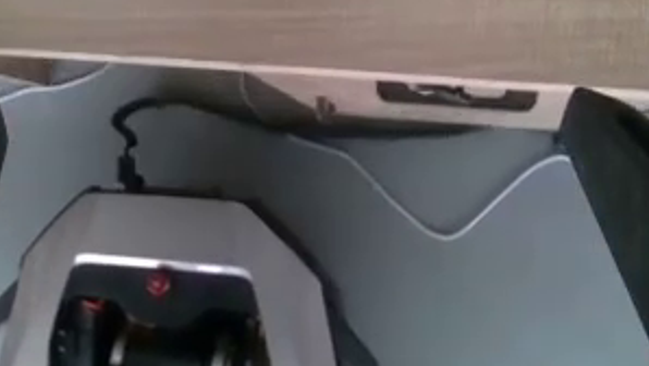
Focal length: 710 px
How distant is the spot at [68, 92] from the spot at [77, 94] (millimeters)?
18 mm
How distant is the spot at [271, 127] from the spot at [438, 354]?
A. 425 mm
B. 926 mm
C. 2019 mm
A. 425 mm
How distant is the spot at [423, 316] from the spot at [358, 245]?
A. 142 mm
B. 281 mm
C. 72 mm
A. 142 mm
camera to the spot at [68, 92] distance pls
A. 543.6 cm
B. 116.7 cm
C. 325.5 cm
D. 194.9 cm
B. 116.7 cm
